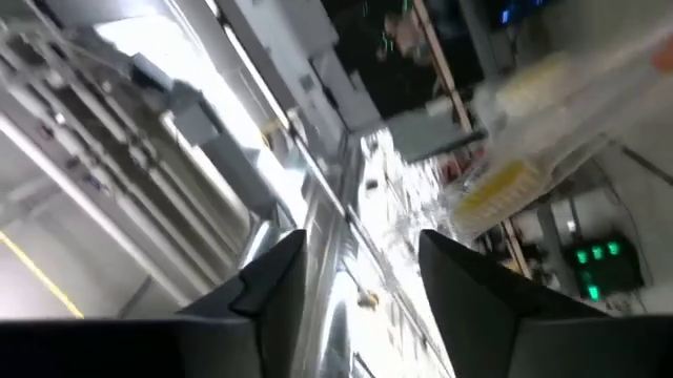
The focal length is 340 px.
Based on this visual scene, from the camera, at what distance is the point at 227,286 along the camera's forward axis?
0.218ft

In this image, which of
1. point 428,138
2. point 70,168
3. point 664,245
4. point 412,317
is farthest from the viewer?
point 412,317

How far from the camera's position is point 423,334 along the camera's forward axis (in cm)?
494.8

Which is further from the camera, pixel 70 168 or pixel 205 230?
pixel 205 230

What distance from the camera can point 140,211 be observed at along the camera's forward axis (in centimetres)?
223.4

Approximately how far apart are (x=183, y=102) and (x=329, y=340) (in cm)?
242.2

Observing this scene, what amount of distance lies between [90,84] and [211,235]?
52.77 inches

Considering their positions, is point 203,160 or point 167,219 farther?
point 203,160

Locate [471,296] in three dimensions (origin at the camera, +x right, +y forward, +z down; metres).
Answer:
(0.030, 0.075, 0.024)

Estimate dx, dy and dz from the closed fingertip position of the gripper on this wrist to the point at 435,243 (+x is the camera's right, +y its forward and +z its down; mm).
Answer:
(17, -15, -3)

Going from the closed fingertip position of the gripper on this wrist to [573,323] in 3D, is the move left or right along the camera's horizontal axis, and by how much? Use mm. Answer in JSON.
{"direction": "right", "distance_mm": 24}

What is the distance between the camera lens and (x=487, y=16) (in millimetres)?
2154

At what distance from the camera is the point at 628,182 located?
7.564 feet

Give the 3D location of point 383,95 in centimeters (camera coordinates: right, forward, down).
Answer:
(51.4, 361.9, -97.9)

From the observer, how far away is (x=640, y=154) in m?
2.03

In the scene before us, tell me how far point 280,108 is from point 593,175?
9.298 feet

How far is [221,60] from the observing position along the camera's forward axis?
316.2 centimetres

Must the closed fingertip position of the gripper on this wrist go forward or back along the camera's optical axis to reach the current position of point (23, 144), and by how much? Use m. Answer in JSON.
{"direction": "forward", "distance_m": 1.591}

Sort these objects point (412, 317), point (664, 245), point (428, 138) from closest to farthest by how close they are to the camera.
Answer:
point (664, 245) → point (428, 138) → point (412, 317)

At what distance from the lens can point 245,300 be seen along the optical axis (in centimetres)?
6.1

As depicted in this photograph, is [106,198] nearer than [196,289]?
Yes

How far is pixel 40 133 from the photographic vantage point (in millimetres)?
1823

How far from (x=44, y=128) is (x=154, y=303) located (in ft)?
3.98

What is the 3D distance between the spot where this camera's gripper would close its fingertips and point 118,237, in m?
2.32

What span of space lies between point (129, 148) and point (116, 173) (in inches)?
9.41

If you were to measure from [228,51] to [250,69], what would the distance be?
0.25 metres

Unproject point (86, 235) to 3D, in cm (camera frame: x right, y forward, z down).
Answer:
(-147.0, 200.3, 28.9)
